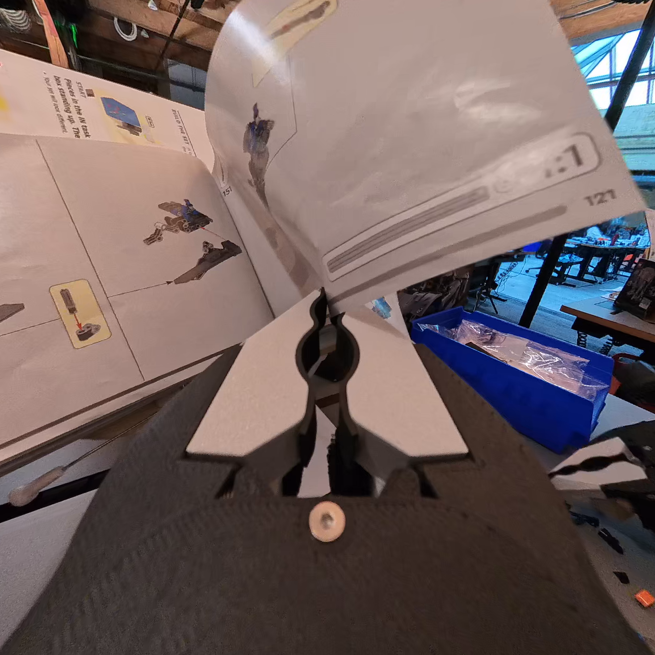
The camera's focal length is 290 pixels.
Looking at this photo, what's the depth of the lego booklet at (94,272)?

17.2 cm

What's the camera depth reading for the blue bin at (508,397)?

45.3 cm

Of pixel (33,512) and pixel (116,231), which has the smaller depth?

Pixel (116,231)

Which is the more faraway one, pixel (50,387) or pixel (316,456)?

Pixel (316,456)

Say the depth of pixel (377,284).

10.8 cm

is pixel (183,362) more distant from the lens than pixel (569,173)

Yes

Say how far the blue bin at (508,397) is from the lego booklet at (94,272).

52.2 cm

